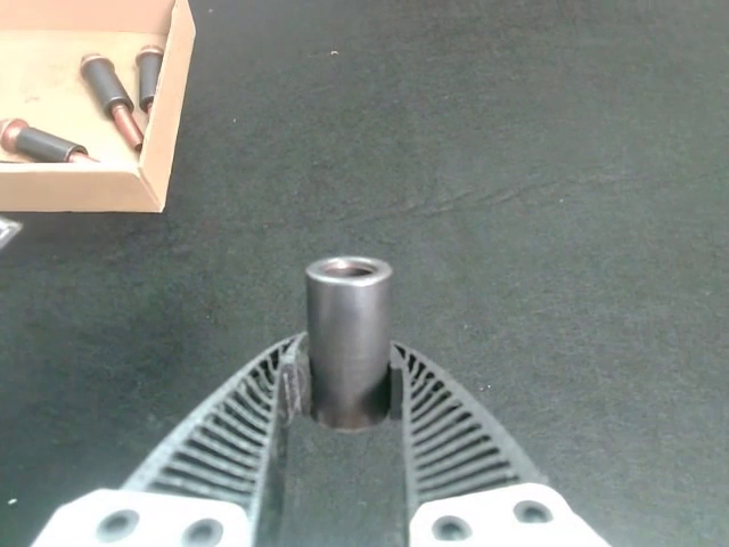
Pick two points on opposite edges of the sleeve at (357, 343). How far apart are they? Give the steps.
Physical size: about 1.9 cm
Edge pixels: (309, 343), (388, 343)
Size in the image = 388 - 309 = 79 px
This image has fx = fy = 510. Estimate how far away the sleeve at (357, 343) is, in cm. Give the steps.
Depth = focal length * physical size / size in the image = 510 * 1.9 / 79 = 12.3 cm
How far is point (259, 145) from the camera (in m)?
0.330
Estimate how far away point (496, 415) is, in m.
0.263
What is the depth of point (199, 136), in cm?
33.1
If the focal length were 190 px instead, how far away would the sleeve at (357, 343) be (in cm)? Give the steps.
Depth = focal length * physical size / size in the image = 190 * 1.9 / 79 = 4.6 cm
